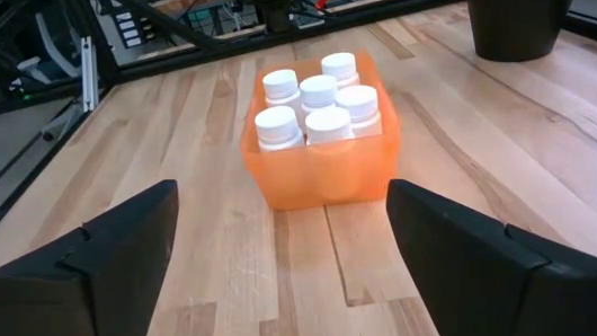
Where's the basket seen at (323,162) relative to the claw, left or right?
right
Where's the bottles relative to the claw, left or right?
right
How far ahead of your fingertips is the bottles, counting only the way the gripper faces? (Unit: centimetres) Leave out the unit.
20.9
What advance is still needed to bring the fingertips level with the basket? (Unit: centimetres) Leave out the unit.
16.0
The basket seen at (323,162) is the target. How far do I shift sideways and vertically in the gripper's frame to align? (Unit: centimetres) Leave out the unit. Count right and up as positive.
4.0, -6.1
